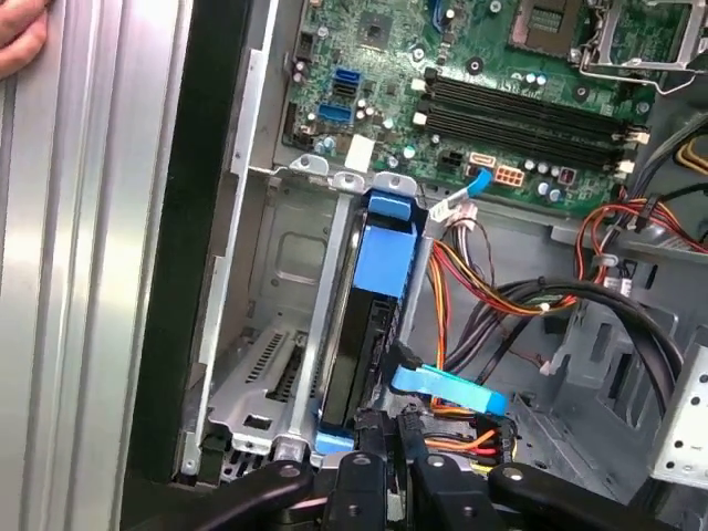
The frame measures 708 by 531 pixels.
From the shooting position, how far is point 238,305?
0.302 meters

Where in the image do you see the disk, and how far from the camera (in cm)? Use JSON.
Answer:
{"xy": [362, 344], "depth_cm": 19.3}

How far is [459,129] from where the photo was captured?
0.304m

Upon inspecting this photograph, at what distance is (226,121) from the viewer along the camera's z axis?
0.517 feet

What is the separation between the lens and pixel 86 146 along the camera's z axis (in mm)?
335

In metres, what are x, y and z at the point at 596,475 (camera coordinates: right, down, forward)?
(0.149, 0.125, 0.265)

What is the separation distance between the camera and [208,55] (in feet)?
0.504

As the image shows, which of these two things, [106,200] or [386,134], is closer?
[386,134]

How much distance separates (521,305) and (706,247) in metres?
0.121

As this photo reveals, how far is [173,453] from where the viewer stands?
0.591 ft

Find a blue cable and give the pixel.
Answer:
[448,387]

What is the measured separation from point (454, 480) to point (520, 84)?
286 mm

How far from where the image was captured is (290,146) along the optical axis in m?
0.315

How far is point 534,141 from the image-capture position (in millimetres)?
304

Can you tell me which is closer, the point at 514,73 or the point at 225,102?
the point at 225,102

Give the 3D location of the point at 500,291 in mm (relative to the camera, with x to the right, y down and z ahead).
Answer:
(98, 14, 292)

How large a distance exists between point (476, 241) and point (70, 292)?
328 mm

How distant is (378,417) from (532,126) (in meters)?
0.242
